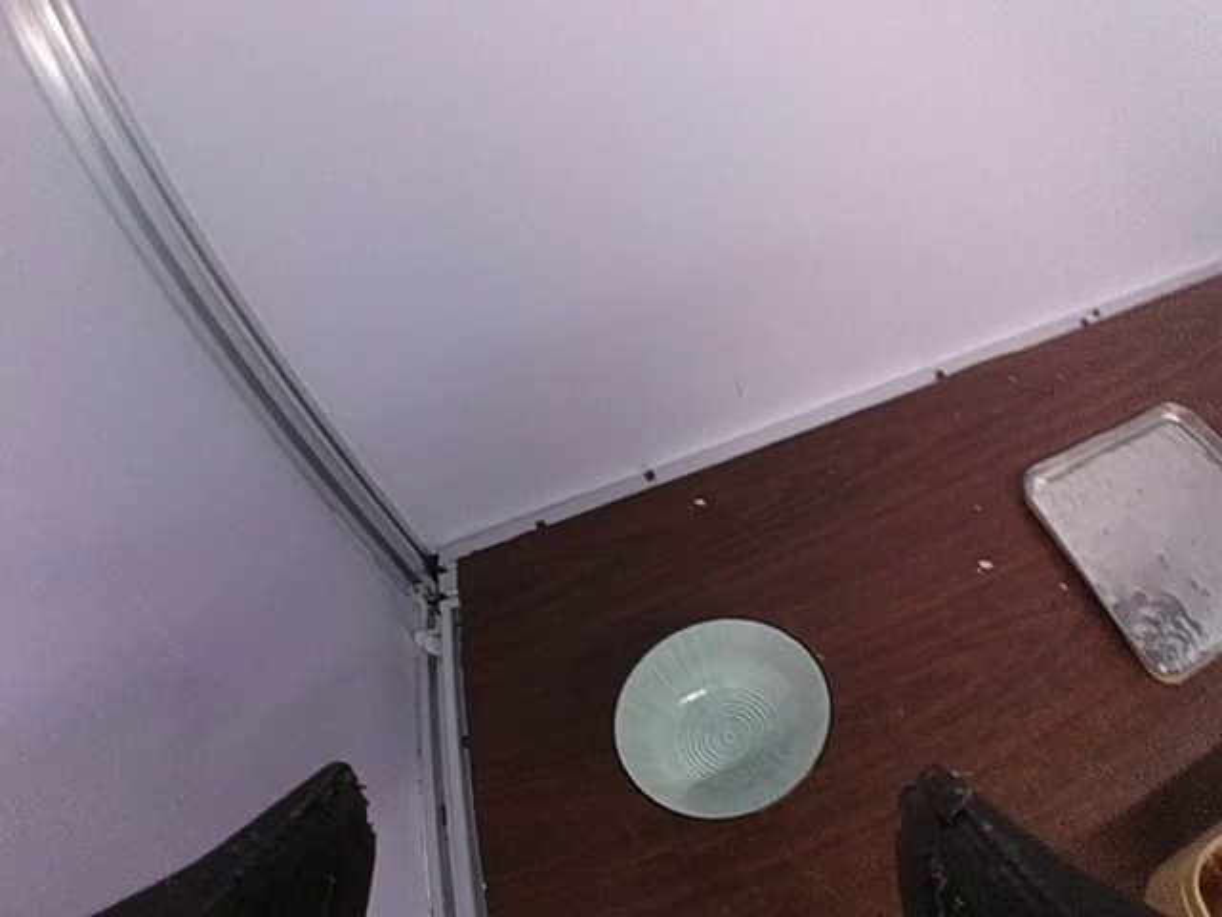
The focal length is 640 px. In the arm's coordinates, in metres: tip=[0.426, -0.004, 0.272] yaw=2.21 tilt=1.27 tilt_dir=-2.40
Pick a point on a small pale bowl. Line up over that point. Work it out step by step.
Small pale bowl: pixel (722, 711)
Going straight down, the gripper lands: below the image
Gap right in the image ≈ -0.018 m
Gap up in the image ≈ 0.130 m
Image right, in the arm's axes = (cos(yaw), sin(yaw)) = (cos(2.21), sin(2.21)) = (-0.597, 0.803)
Image up, in the arm's axes = (-sin(yaw), cos(yaw)) = (-0.803, -0.597)
Move = gap right × image right + gap up × image up = -0.018 × (-0.597, 0.803) + 0.130 × (-0.803, -0.597) = (-0.094, -0.092) m
Goal = tip + move = (0.426, -0.004) + (-0.094, -0.092) = (0.332, -0.096) m
Distance to move = √((-0.094)² + (-0.092)²) = 0.132 m
Lined up before the move (within 0.02 m)? 0.132 ≥ 0.02, so no
